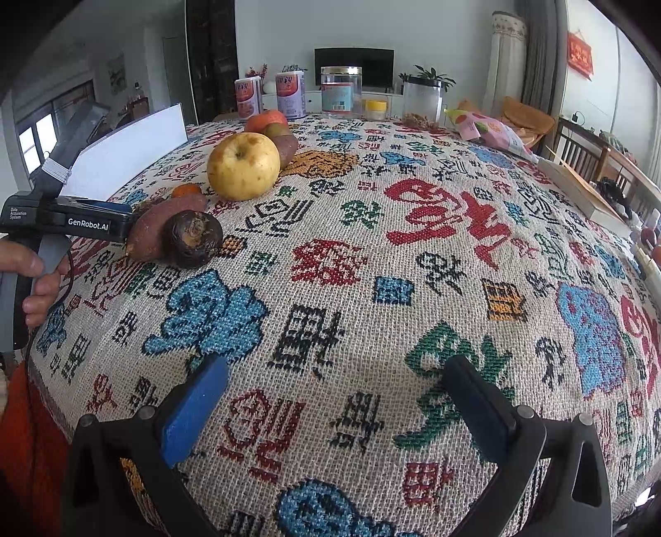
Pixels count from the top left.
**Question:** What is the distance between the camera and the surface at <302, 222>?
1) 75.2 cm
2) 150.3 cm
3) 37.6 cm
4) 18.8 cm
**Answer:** 4

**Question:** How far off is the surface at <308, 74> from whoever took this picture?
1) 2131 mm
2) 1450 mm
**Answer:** 1

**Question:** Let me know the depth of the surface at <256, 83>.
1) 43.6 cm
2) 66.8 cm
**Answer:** 1

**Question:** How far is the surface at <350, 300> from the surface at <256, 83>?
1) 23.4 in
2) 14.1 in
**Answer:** 1

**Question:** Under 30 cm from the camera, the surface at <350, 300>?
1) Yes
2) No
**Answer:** 1

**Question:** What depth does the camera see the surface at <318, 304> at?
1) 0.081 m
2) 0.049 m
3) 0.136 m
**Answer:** 3

